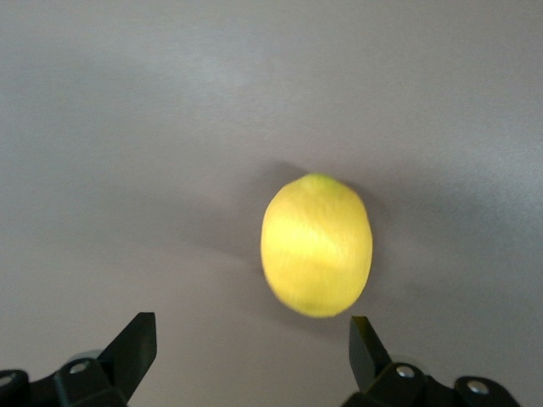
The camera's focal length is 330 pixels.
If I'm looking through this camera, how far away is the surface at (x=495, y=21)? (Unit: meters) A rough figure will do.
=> 0.18 meters
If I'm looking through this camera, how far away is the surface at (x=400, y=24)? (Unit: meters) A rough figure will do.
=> 0.19 meters
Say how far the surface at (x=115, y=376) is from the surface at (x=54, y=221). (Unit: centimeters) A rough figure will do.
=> 18 centimeters
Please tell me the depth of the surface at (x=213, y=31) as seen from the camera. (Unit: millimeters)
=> 204 millimeters
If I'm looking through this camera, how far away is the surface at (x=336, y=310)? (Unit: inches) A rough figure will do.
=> 7 inches
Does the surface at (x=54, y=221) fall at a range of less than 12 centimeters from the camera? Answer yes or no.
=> No
